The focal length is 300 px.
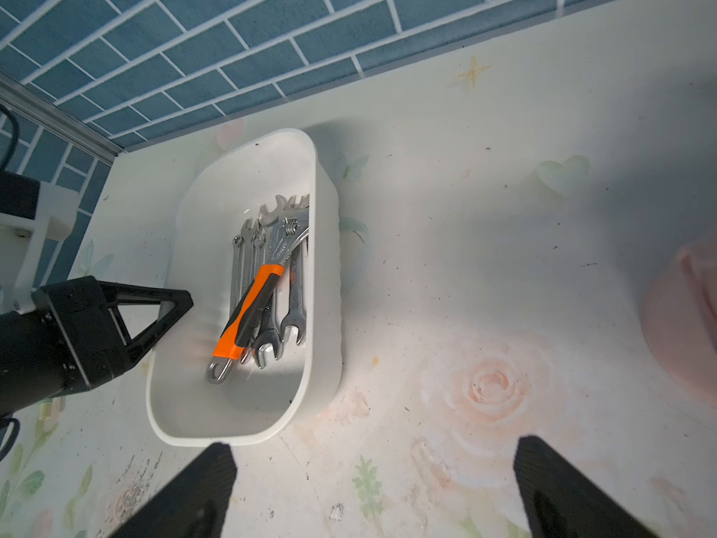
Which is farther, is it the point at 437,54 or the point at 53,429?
the point at 53,429

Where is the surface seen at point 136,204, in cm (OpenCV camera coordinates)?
(-37.1, -10.1, 51.7)

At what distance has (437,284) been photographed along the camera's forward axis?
24.4 cm

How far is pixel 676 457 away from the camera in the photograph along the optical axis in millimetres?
157

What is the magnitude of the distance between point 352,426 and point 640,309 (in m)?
0.21

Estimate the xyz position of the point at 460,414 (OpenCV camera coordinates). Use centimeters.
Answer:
(7.1, 9.5, 20.7)

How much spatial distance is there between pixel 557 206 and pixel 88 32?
1.917ft

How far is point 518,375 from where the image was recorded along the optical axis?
200 mm

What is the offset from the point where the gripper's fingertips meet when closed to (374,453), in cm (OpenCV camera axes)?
(1.0, 7.6, 12.8)

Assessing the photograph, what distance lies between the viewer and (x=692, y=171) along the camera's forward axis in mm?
195

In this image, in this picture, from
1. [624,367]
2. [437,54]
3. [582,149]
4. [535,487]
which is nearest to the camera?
[535,487]

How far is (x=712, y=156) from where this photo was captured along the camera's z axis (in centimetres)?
19.3

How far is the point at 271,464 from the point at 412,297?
178 mm

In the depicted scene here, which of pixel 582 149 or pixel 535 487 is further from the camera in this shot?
pixel 582 149

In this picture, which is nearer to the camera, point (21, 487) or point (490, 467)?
point (490, 467)

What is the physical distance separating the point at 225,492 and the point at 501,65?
0.36m

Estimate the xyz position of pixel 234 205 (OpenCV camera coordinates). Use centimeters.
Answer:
(-14.1, -6.7, 34.8)

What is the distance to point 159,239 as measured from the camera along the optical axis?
450mm

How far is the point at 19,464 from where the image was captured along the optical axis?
16.64 inches

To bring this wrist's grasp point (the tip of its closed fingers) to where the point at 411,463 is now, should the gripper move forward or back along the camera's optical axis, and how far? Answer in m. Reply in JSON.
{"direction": "forward", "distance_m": 0.116}

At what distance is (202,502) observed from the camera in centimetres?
7.7

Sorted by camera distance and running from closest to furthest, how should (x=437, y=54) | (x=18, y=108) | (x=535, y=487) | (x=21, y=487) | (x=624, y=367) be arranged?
(x=535, y=487), (x=624, y=367), (x=437, y=54), (x=21, y=487), (x=18, y=108)

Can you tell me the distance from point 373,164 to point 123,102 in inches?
18.49

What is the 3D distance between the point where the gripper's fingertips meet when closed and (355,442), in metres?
0.15

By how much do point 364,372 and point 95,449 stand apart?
14.36 inches

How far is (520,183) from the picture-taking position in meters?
0.24

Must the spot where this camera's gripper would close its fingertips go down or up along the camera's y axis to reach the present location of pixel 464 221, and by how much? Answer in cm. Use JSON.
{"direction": "up", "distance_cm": 9.0}
